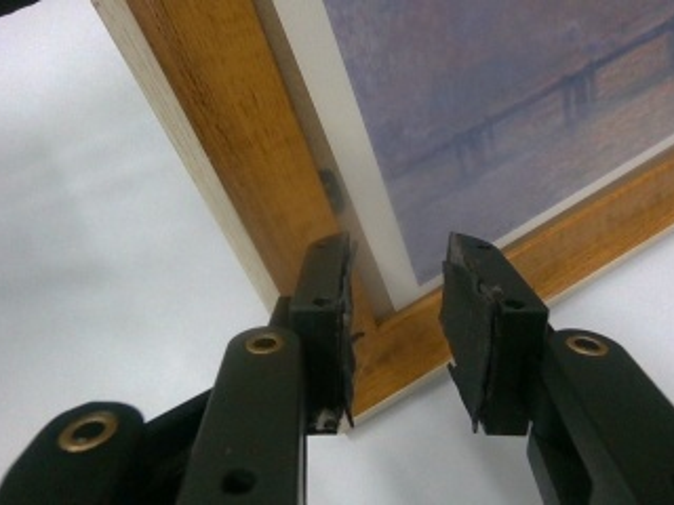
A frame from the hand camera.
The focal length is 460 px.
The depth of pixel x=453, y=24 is 5in.
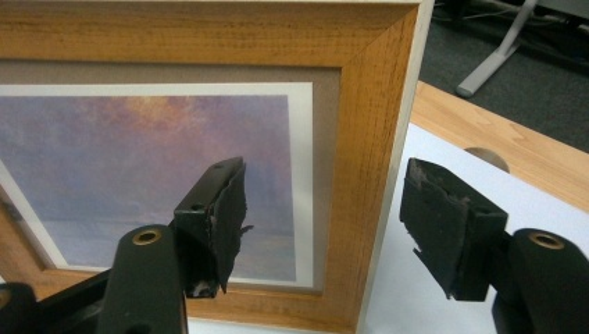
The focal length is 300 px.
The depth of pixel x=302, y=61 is 4in.
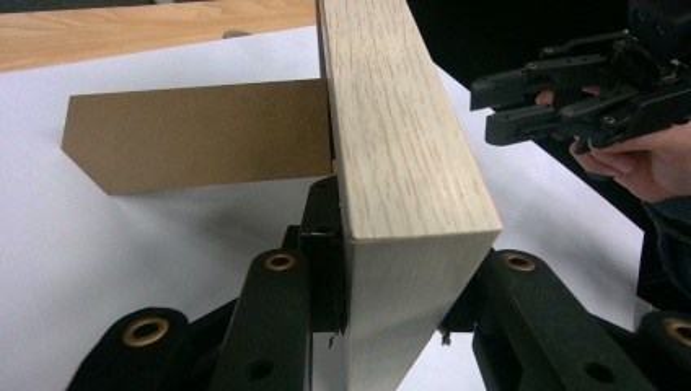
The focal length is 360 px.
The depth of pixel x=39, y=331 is 7in.
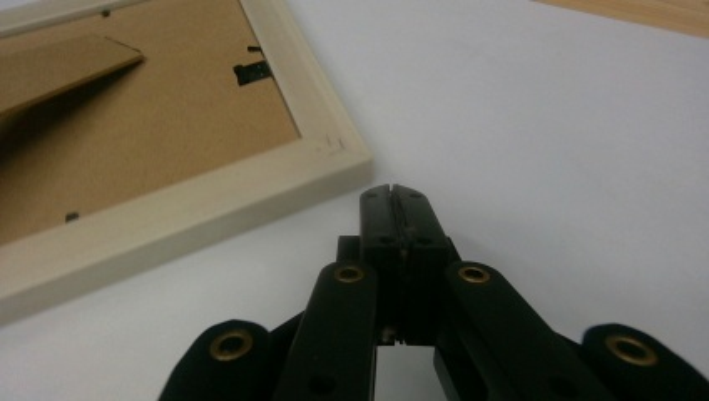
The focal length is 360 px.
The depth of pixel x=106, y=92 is 8in.
